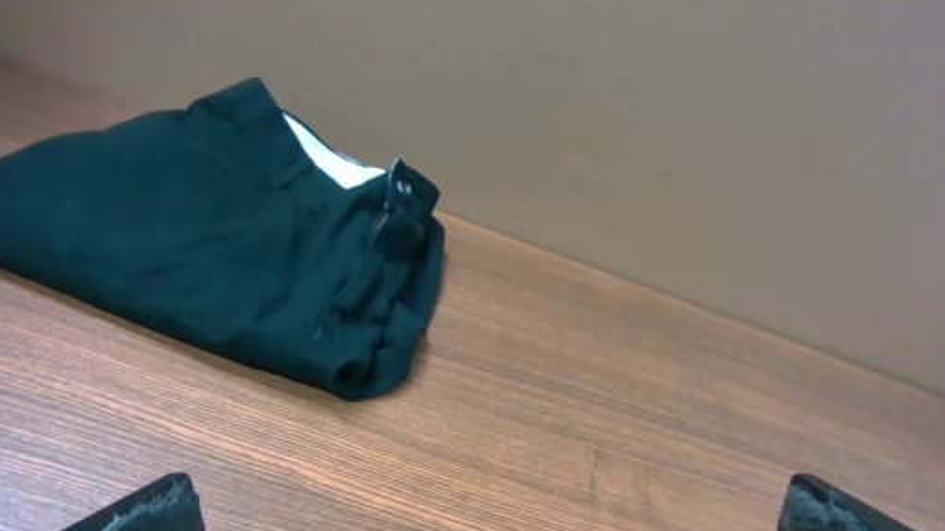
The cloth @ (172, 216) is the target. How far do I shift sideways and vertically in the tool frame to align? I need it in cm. 20cm left, 5cm down
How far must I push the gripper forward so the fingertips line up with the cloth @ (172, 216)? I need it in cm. approx. 29cm
